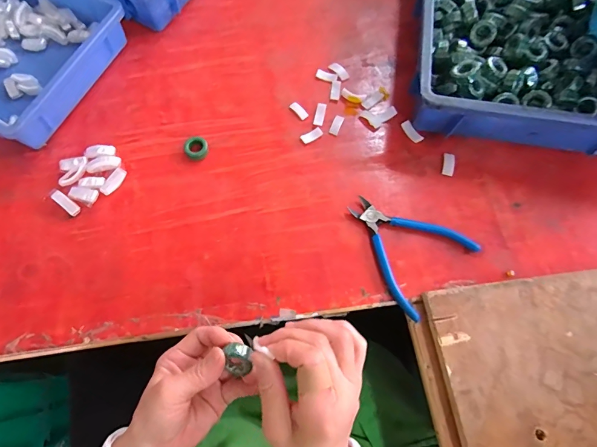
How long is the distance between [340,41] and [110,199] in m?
0.407

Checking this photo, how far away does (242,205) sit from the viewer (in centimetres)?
46.5

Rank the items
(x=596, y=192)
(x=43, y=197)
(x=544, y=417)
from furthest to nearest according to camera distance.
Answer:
(x=596, y=192) → (x=43, y=197) → (x=544, y=417)

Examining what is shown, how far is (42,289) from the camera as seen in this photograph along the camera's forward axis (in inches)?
16.23

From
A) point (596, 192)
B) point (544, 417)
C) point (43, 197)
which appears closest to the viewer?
point (544, 417)

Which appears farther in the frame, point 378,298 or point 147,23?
point 147,23

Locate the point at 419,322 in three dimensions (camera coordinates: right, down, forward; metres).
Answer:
(0.134, 0.111, 0.429)

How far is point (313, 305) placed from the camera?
42.5 cm

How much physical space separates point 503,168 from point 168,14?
53.5 cm

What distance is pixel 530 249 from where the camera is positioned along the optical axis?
47.0cm

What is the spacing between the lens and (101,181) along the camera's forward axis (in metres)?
0.458

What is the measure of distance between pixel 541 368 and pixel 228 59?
1.813ft

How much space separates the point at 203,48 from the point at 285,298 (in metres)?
0.399

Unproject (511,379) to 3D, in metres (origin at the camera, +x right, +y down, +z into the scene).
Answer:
(0.216, 0.160, 0.400)

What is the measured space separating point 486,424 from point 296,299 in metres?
0.223

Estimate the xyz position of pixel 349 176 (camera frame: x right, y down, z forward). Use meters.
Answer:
(0.064, -0.060, 0.484)

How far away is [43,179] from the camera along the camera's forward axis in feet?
1.497

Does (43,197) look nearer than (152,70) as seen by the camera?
Yes

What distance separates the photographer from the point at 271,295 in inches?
16.89

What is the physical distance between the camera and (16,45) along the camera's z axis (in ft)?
1.754

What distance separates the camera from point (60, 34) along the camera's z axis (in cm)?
53.3

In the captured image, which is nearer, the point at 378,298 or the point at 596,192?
the point at 378,298

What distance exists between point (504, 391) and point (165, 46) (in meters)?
0.627
